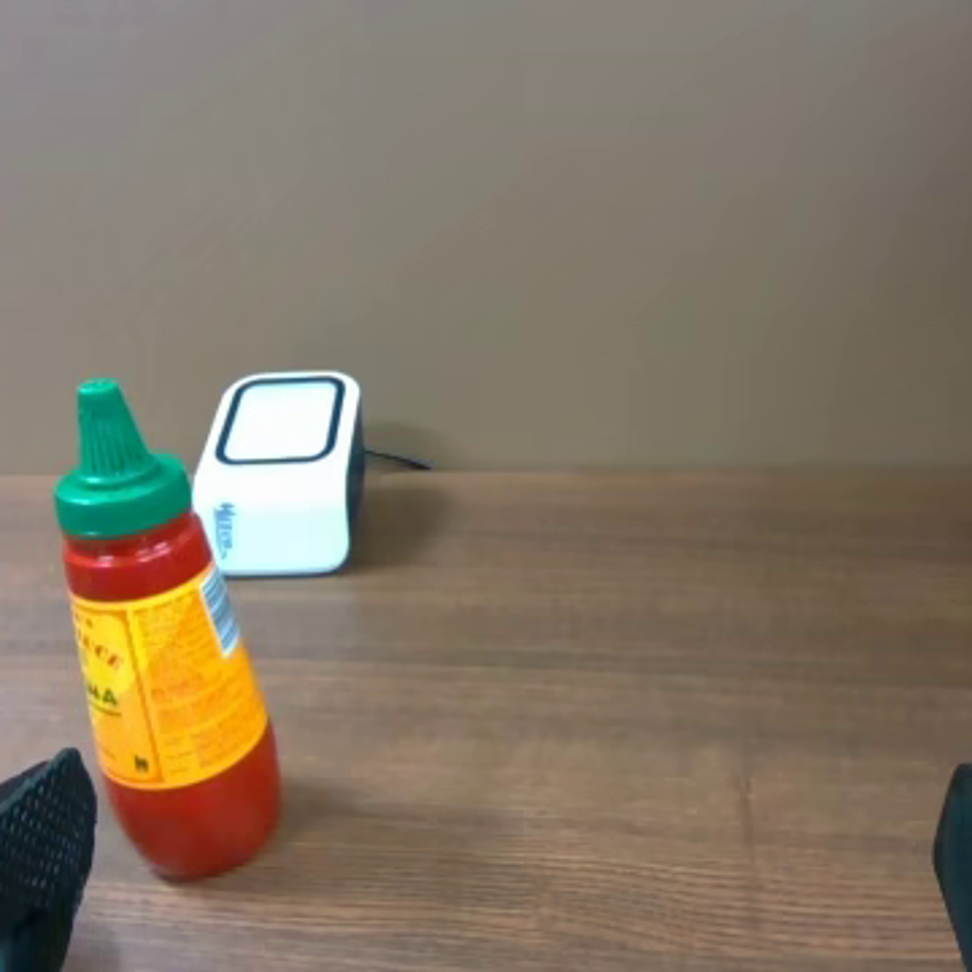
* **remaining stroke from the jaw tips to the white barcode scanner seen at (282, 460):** 0.401 metres
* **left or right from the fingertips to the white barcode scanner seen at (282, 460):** left
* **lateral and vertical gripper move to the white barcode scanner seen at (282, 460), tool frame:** left: 0.140 metres, then down: 0.130 metres
